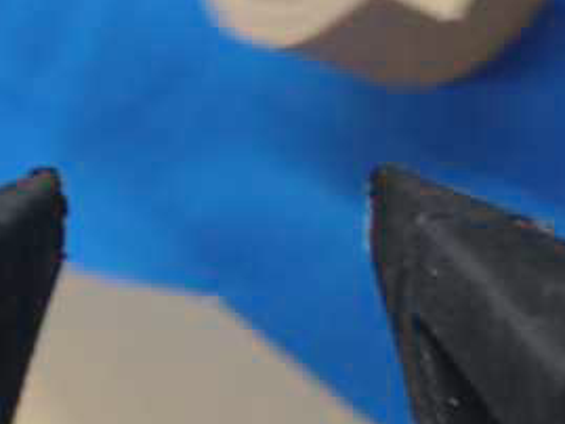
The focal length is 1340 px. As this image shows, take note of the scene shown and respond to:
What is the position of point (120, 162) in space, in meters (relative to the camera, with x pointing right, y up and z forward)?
(-0.056, 0.017, 0.460)

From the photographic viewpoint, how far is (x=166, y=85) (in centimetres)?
44.9

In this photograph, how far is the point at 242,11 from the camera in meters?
0.35

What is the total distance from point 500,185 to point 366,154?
5.1cm

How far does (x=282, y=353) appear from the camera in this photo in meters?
0.36

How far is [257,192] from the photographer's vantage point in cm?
39.3

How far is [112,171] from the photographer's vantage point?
0.46 m

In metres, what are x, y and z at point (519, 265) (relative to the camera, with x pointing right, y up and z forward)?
(0.019, -0.004, 0.108)

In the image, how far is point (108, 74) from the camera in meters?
0.48

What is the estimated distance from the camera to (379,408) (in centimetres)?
32.9

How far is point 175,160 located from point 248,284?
2.62 inches

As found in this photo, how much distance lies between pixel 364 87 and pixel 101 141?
138 mm

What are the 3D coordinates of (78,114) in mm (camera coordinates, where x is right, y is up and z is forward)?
(-76, 36, 494)

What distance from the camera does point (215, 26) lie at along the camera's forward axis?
0.43 metres

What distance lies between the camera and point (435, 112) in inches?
13.49

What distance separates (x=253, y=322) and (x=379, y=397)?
0.193ft

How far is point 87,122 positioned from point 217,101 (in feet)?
0.27
